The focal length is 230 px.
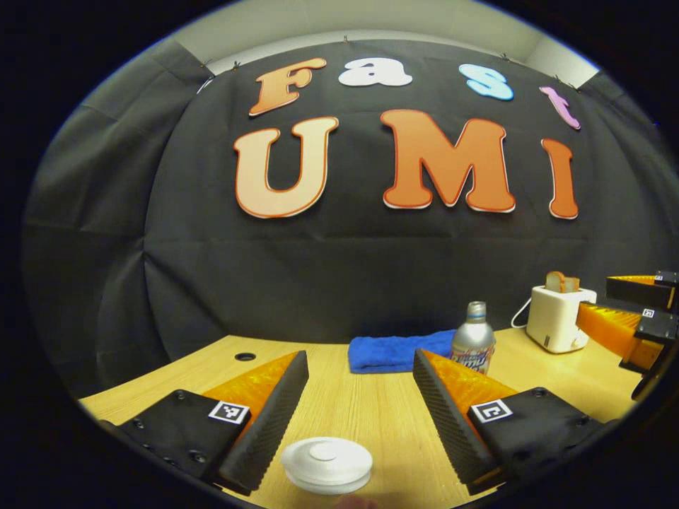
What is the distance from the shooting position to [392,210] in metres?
0.55

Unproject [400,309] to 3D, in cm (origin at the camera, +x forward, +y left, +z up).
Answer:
(58.3, -16.5, -17.2)

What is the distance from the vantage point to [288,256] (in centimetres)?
61.7

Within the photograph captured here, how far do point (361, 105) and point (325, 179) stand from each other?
0.31 metres

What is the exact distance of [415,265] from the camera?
0.56 meters

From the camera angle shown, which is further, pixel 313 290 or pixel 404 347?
pixel 313 290

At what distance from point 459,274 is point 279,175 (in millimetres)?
593

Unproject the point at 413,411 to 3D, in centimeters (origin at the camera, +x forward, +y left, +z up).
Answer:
(27.4, -11.7, -29.7)

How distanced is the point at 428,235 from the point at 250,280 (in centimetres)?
52.5

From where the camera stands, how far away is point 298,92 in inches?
22.89

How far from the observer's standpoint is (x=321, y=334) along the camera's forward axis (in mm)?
636

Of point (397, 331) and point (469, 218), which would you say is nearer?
point (469, 218)

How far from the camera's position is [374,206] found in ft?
1.84

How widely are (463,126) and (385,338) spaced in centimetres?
73.5

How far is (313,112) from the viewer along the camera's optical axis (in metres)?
0.57

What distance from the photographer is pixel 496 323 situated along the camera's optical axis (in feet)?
1.75

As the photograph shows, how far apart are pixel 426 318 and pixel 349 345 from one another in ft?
0.76

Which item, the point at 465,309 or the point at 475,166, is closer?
the point at 475,166

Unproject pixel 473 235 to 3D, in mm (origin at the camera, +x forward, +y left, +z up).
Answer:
(515, -348, 57)

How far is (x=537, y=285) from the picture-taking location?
0.49 m

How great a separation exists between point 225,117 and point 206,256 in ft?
1.94
